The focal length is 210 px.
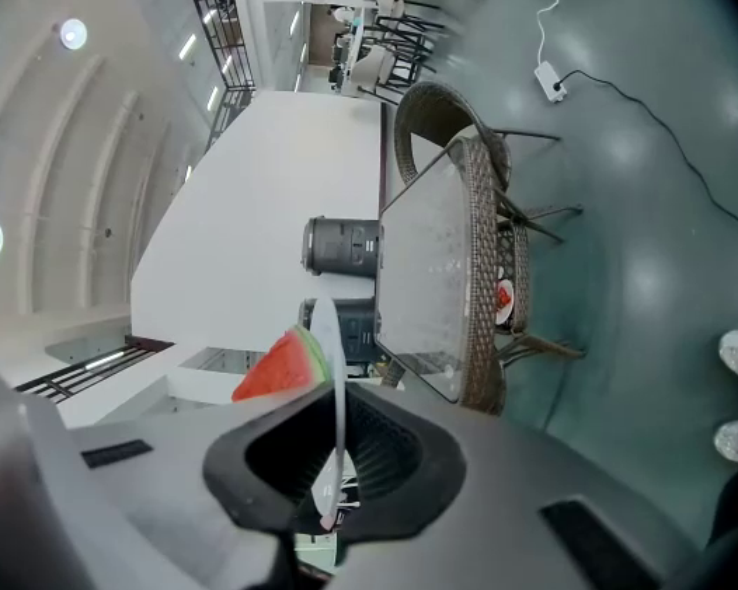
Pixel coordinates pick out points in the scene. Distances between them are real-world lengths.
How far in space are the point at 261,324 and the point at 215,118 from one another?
5.322 m

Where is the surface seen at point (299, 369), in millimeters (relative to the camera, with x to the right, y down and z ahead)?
(-41, 45, 120)

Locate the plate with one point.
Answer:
[331, 345]

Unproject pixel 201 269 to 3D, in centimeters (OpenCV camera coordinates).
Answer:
(-211.3, -29.0, 219.2)

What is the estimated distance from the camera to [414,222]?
66.4cm

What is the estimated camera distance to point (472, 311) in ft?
1.346

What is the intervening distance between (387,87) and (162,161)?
6.698 m

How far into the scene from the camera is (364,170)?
8.878ft

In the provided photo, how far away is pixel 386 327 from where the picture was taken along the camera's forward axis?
879mm

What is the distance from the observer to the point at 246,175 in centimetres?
227.2

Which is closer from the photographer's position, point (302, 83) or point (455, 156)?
point (455, 156)

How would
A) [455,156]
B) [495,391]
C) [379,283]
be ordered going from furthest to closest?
[379,283]
[495,391]
[455,156]

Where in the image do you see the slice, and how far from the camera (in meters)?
(281, 369), 0.122 meters

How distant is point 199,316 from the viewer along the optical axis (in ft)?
7.287

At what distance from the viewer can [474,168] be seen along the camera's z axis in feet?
1.277

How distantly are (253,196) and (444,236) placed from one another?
2.703m

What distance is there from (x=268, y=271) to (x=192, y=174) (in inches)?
71.95

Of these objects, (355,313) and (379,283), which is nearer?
(379,283)

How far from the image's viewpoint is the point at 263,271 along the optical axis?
241.5 cm
